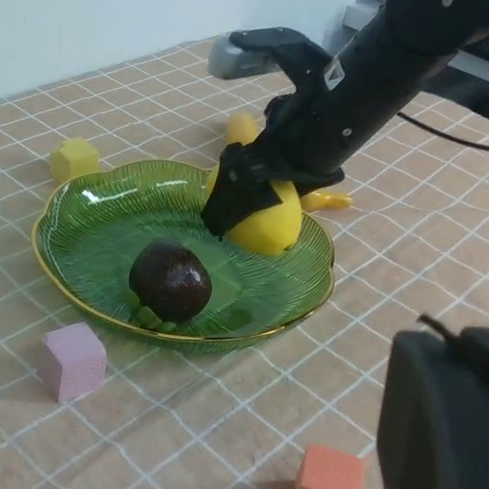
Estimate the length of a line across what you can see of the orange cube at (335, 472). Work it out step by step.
Physical size ≈ 3.9 cm
Edges: (298, 472), (363, 472)
Size in pixels = 363 - 298 = 65 px
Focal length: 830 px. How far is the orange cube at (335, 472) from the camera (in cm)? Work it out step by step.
Depth = focal length × physical size / size in pixels = 830 × 3.9 / 65 = 49.8 cm
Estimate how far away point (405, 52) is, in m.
0.492
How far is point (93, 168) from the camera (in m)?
0.803
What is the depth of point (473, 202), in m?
0.885
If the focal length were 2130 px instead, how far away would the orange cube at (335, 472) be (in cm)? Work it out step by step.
Depth = focal length × physical size / size in pixels = 2130 × 3.9 / 65 = 127.8 cm
